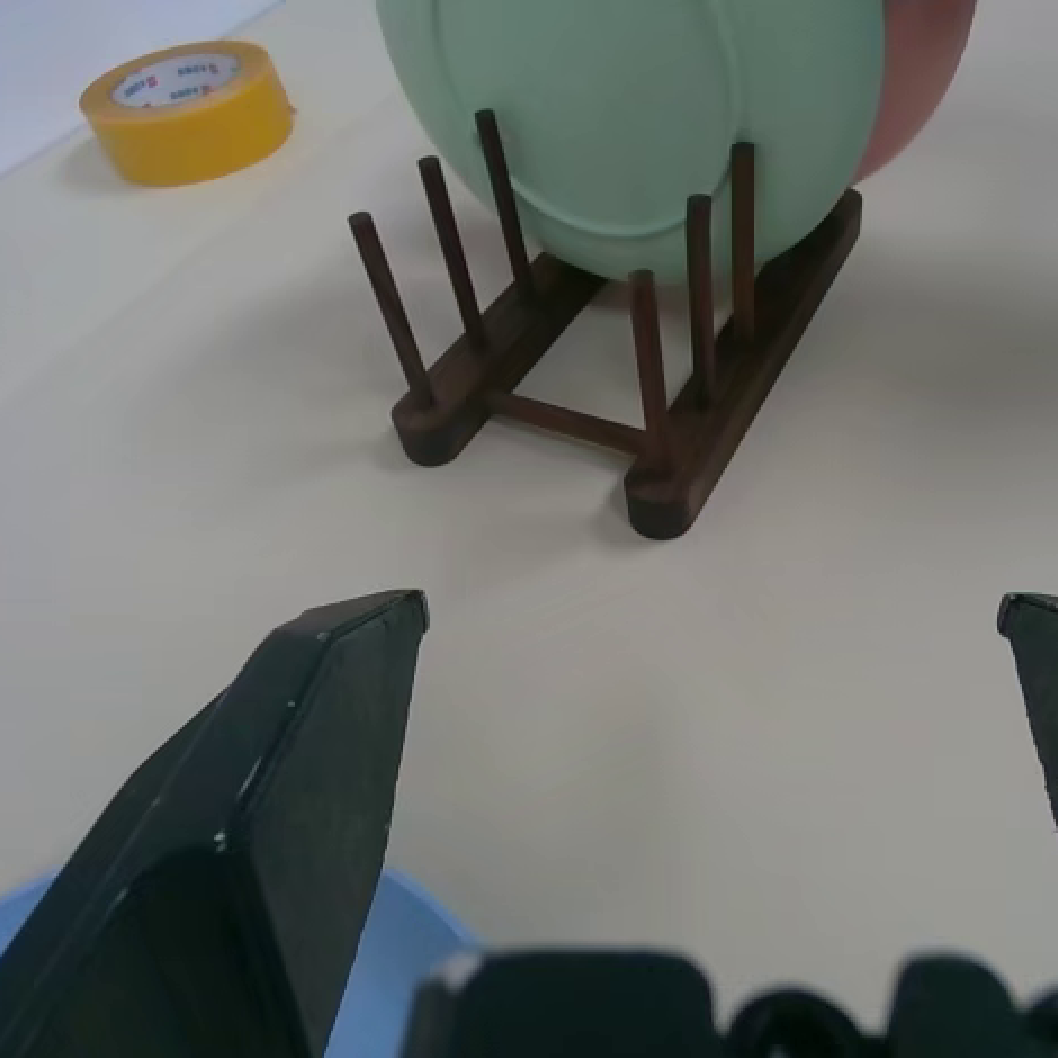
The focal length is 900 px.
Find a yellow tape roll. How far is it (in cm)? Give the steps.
Position in the image: (187, 113)
Opposite edges: (103, 146), (278, 80)
Size in pixels = √((278 − 103)² + (146 − 80)²) = 187 px
Real size ≈ 9.5 cm
Distance = focal length × real size ÷ size in pixels = 900 × 9.5 ÷ 187 = 45.7 cm
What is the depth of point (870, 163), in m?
0.32
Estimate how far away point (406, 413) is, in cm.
29.8
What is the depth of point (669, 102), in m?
0.27
